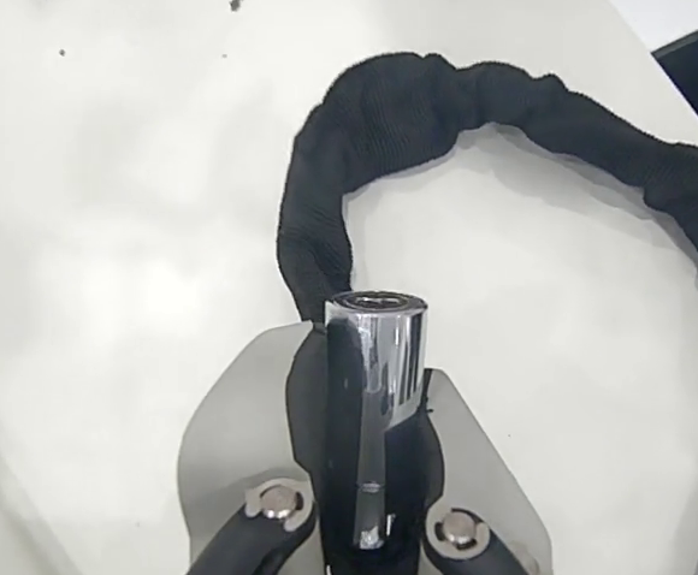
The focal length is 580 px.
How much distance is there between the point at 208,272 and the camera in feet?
0.60

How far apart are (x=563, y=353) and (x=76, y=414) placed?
5.72 inches

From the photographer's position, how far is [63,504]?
15.5 cm

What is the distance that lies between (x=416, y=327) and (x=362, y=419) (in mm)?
19

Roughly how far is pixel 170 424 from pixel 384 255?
0.270 ft

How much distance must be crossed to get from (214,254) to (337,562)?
11.0cm

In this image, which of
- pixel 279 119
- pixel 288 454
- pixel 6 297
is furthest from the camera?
pixel 279 119

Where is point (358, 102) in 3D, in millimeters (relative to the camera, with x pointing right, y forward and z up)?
(3, 181, 54)

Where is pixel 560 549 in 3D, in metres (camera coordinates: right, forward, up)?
(0.059, 0.147, -0.072)

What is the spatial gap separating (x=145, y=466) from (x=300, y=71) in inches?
5.62

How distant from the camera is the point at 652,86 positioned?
0.689 ft

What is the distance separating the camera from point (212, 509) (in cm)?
8.1

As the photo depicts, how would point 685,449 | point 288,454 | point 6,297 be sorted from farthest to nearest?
point 6,297, point 685,449, point 288,454

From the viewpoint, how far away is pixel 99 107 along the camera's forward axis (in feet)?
0.69

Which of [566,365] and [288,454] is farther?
[566,365]

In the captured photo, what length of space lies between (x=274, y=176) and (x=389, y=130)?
0.133 ft

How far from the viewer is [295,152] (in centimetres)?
17.7

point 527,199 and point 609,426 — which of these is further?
point 527,199

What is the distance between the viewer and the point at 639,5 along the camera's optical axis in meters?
0.54

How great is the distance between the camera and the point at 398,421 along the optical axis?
4.05 inches

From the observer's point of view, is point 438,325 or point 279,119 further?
point 279,119

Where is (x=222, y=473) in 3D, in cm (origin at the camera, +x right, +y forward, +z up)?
(-1.9, 8.3, -2.7)

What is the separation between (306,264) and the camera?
0.16 m
